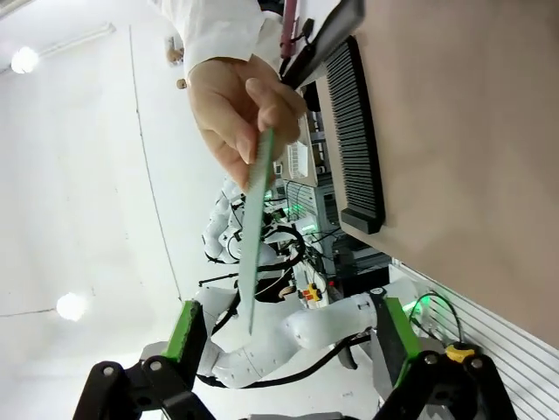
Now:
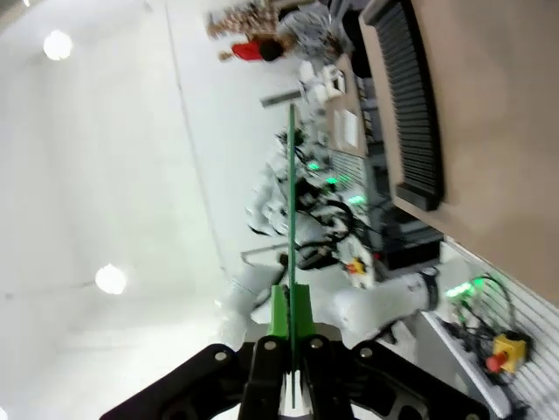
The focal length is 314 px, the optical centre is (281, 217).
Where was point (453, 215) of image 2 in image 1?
[392, 236]
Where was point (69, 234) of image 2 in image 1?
[27, 260]
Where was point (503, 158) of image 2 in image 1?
[434, 182]
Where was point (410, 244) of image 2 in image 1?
[363, 270]
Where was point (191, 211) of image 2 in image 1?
[148, 240]
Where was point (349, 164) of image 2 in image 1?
[302, 193]
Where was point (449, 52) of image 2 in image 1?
[387, 88]
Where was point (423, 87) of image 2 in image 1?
[363, 120]
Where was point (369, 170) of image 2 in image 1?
[319, 199]
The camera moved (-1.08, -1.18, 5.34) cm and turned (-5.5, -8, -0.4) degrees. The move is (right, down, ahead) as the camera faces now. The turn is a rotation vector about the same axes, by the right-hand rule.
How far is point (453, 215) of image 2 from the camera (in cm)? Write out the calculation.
Match in image 1: (392, 236)
Lens distortion: too large to triangulate
Estimated depth ≈ 58.3 cm
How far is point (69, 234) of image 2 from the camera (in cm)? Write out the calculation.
Match in image 1: (27, 260)
Lens distortion: too large to triangulate
Estimated depth ≈ 504.4 cm
